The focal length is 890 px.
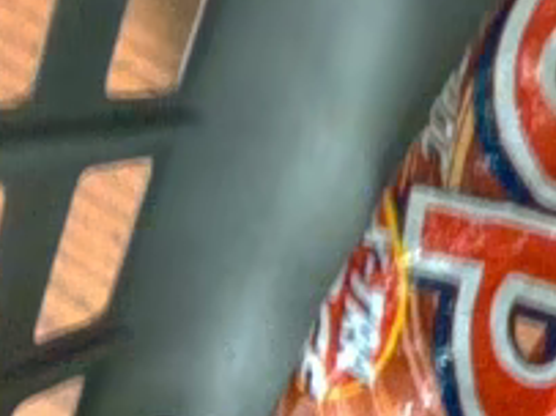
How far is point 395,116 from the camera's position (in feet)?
0.41

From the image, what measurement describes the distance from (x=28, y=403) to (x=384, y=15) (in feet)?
0.24

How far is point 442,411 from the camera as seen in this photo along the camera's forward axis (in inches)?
4.35

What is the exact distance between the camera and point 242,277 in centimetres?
14.1

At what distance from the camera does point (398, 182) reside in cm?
11.3

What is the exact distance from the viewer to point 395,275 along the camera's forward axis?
11.2cm

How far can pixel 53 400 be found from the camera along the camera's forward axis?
0.467 feet

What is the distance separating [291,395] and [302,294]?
0.02m

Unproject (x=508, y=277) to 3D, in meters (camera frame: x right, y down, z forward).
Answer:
(0.027, 0.008, 0.103)

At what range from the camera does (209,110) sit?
0.430 feet

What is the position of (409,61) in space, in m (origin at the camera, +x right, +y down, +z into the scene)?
(0.018, -0.020, 0.123)

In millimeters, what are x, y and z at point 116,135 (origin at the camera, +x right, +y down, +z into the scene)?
(-19, -9, 118)

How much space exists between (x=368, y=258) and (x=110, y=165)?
0.04 meters

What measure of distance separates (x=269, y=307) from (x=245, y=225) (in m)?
0.01

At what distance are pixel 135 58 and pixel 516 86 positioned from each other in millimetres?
55

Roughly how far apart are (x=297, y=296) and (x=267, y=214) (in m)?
0.01

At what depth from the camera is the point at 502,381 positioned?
4.15 inches

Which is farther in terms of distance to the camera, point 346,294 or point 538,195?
point 346,294

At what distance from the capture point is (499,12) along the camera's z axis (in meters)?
0.10
